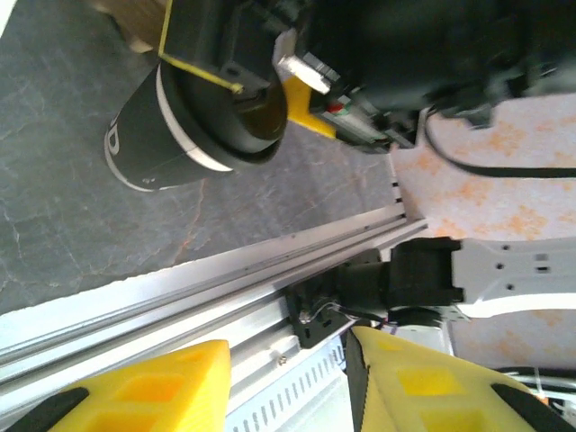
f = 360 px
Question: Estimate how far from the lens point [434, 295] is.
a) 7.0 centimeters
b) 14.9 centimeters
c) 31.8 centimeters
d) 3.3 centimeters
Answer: c) 31.8 centimeters

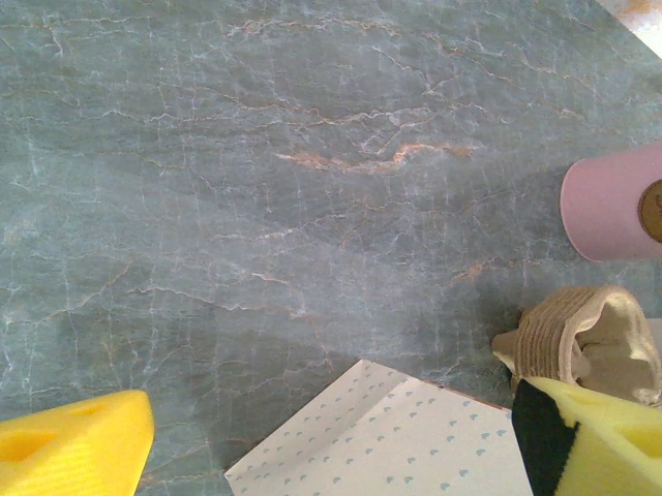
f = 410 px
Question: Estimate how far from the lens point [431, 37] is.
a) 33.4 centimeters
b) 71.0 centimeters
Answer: a) 33.4 centimeters

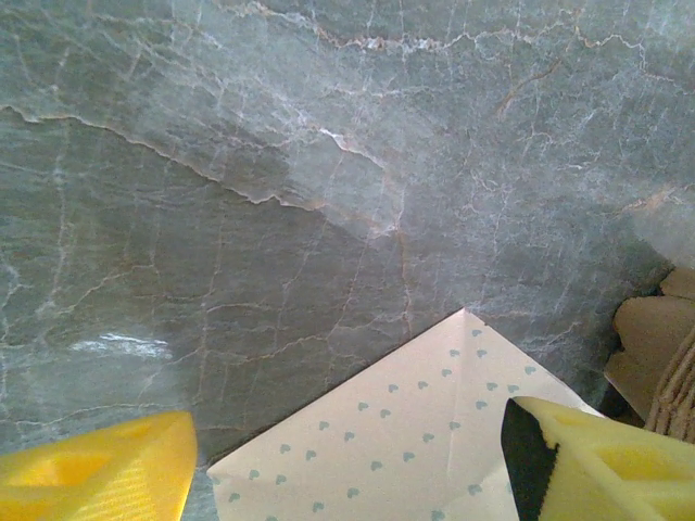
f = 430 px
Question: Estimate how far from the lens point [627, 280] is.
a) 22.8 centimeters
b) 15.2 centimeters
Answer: a) 22.8 centimeters

